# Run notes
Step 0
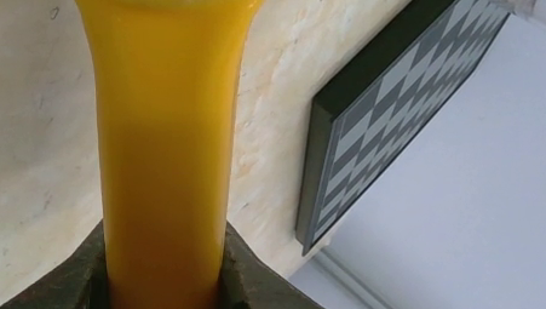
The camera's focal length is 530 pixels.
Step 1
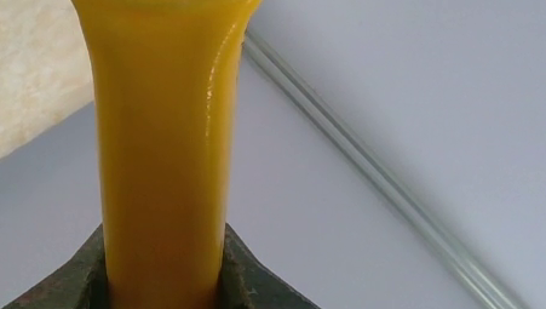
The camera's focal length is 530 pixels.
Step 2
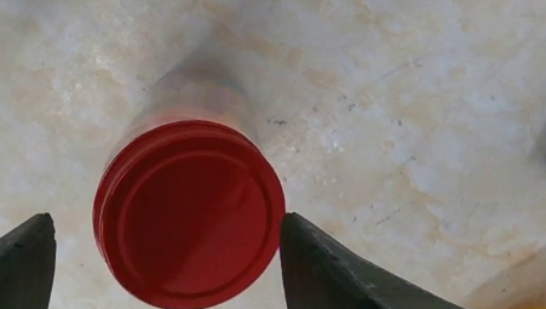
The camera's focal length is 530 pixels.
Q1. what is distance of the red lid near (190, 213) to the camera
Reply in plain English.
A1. Depth: 16.6 cm.

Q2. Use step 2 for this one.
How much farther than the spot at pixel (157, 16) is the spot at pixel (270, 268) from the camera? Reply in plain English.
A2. 5.4 cm behind.

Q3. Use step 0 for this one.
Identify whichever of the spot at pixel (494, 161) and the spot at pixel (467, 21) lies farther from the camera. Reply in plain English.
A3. The spot at pixel (494, 161) lies farther out.

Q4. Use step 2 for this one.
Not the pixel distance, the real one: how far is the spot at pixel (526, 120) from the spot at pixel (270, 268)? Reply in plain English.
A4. Close to 16.3 cm.

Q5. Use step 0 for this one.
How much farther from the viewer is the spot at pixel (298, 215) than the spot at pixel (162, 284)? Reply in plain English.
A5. Around 42.3 cm deeper.

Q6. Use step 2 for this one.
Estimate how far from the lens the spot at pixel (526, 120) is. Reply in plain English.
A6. Close to 30.8 cm.

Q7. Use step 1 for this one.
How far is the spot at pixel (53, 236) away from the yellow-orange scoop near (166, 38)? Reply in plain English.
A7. ~59.7 cm

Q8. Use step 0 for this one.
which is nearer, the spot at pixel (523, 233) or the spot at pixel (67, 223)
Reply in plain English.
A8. The spot at pixel (67, 223), it seems.

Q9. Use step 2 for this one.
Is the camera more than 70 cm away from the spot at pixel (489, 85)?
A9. No

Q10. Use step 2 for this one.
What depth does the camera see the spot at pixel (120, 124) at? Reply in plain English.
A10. Roughly 28.4 cm.

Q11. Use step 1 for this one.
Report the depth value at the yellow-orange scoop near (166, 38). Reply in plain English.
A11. About 7.1 cm from the camera.

